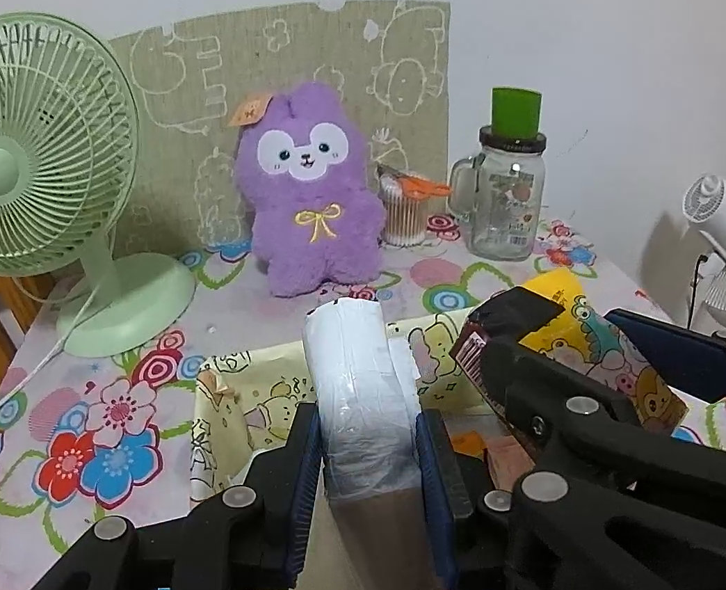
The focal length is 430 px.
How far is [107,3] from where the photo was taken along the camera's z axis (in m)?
0.325

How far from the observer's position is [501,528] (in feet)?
0.219

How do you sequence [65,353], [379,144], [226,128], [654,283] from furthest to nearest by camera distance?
[654,283] > [379,144] > [226,128] > [65,353]

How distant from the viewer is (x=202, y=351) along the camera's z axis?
366mm

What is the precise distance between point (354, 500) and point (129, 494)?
23.7 cm

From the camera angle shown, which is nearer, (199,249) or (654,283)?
(199,249)

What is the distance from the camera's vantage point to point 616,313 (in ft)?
0.420

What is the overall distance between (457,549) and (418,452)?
0.040 metres

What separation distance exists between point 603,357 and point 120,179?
32.9 centimetres

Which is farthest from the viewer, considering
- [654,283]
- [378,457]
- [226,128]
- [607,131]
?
[654,283]

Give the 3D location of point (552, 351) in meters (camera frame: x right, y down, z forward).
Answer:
(0.056, 0.016, 0.117)

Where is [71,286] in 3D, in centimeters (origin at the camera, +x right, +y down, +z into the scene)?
(-38.1, -1.4, 46.6)

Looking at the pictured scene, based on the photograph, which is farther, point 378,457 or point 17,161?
point 17,161

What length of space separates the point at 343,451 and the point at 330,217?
320mm

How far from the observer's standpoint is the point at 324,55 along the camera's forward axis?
16.79 inches

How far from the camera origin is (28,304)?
1.468 ft

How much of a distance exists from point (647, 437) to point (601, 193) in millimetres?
668

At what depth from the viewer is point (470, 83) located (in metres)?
0.476

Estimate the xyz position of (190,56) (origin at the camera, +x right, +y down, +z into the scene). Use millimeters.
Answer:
(-189, -264, 392)

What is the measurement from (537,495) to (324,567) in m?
0.139

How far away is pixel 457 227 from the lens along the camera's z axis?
52.9 centimetres

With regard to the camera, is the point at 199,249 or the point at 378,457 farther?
the point at 199,249

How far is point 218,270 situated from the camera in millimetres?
475
